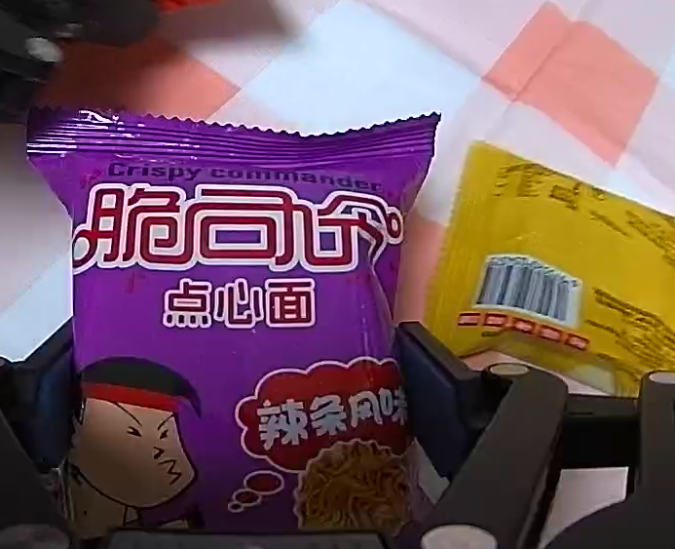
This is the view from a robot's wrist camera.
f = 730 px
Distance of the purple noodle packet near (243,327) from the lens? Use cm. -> The purple noodle packet near (243,327) sits about 11.8 centimetres away.
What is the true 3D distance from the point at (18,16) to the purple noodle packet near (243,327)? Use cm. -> Straight line: 8.5 centimetres.
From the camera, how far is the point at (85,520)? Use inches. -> 4.3 inches or so.
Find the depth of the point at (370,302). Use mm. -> Approximately 124 millimetres.
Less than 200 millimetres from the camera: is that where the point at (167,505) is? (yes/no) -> Yes
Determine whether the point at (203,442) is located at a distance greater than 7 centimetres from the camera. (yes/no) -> Yes
